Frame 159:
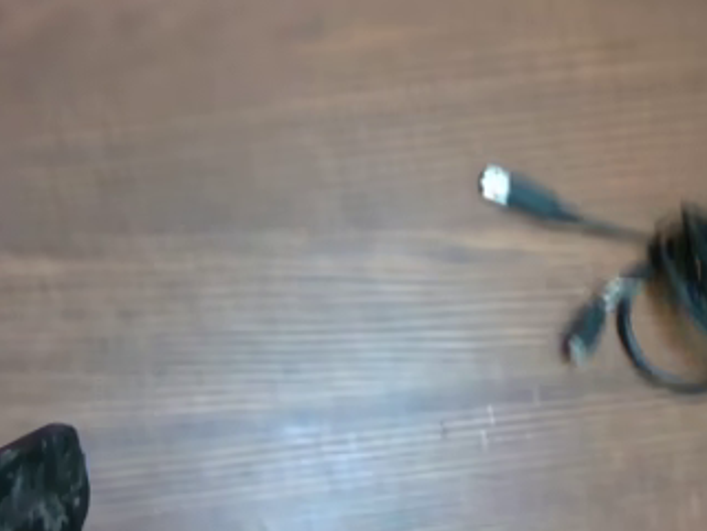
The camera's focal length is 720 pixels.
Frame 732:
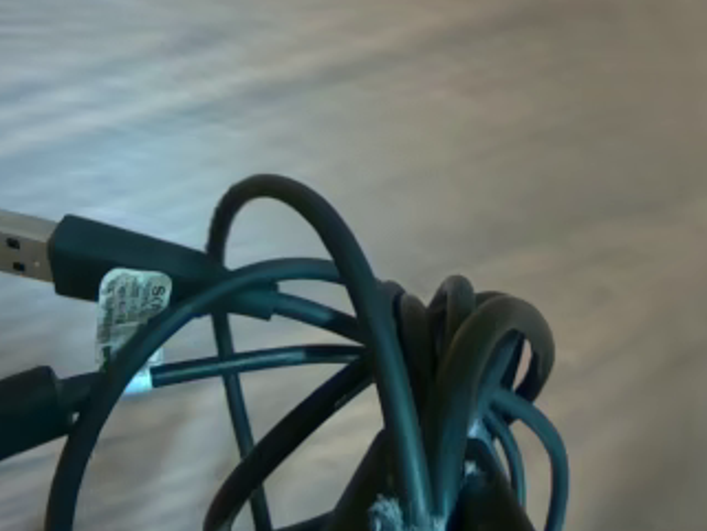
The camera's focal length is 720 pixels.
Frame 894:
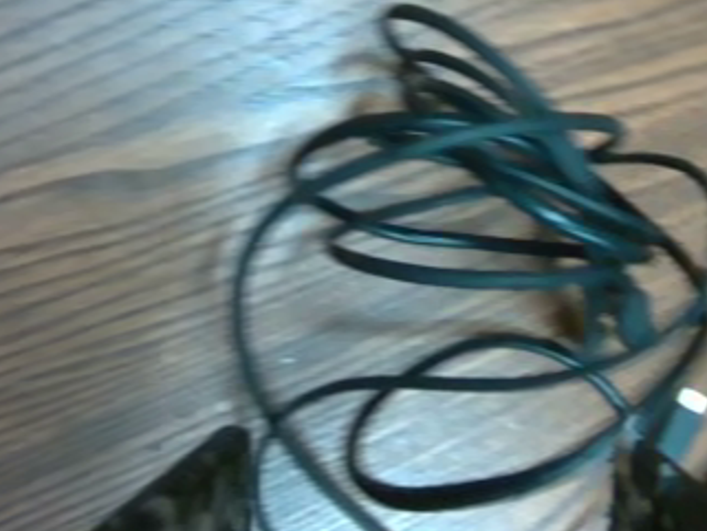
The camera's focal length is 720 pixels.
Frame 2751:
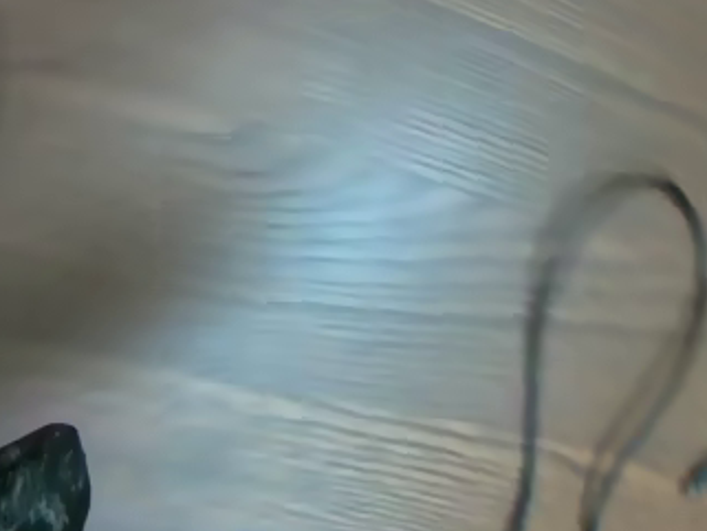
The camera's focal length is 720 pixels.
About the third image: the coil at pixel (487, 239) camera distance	23.5cm.
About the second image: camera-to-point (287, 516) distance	27.2cm.
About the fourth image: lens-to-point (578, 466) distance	40.9cm.
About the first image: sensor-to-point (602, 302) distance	32.5cm.
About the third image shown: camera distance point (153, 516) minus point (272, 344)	-15.6cm.
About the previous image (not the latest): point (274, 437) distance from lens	23.3cm.
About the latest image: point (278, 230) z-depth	35.5cm.
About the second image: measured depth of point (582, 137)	35.0cm.
